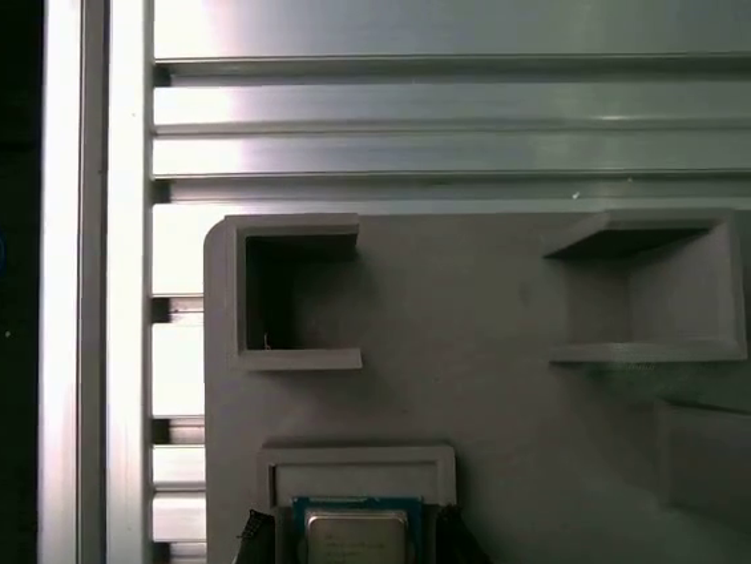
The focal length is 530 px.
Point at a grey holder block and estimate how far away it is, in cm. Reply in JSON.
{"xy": [651, 276], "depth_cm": 15.3}
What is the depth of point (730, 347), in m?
0.13
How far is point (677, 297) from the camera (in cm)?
14.3
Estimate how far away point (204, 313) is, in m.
0.17
